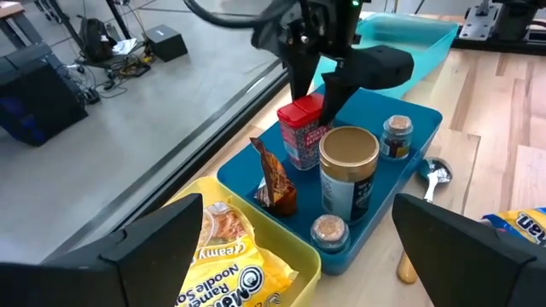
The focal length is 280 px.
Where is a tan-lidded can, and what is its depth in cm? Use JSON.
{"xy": [350, 144], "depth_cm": 28.0}
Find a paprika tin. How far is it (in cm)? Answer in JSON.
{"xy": [302, 131], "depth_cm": 33.7}
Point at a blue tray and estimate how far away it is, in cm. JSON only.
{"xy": [370, 107], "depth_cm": 43.3}
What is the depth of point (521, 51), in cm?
53.8
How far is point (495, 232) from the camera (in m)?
0.072
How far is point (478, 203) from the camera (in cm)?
33.3
